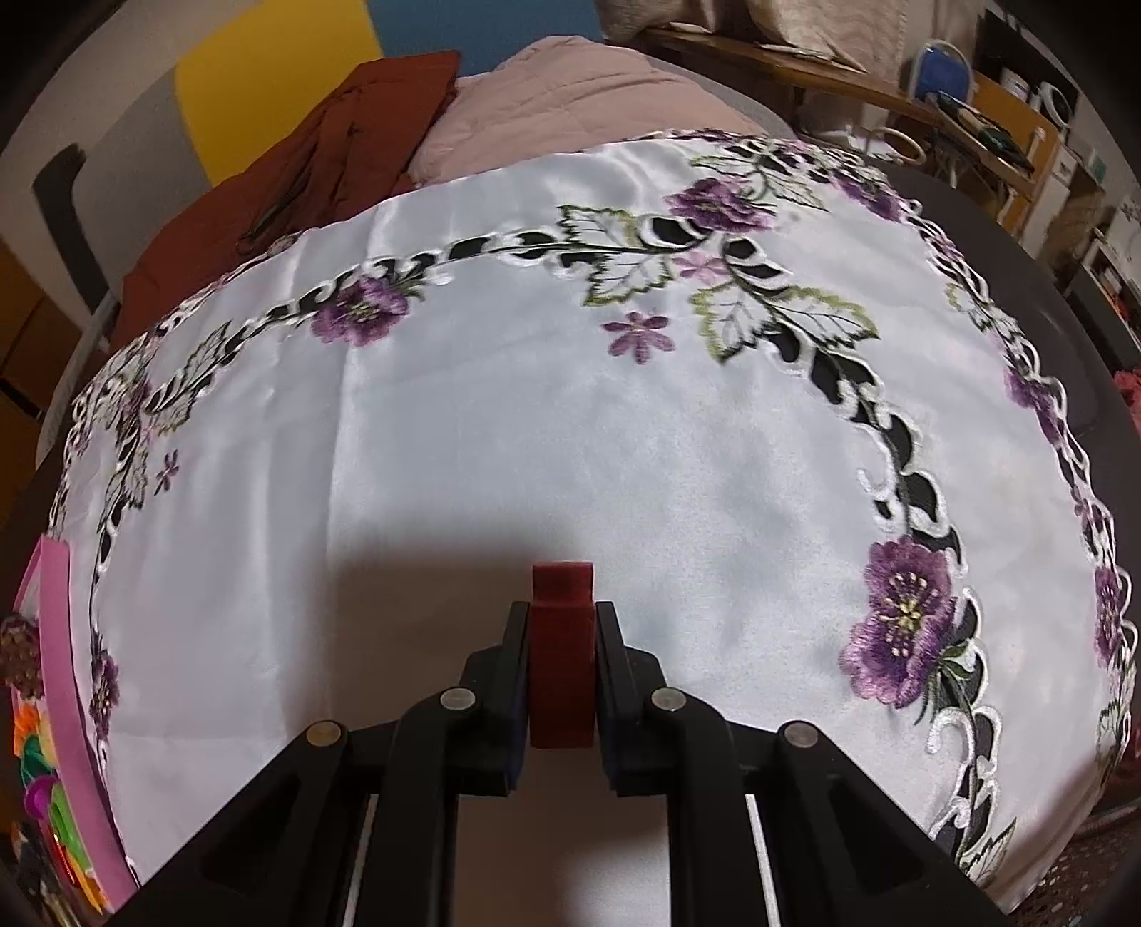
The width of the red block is fifteen millimetres.
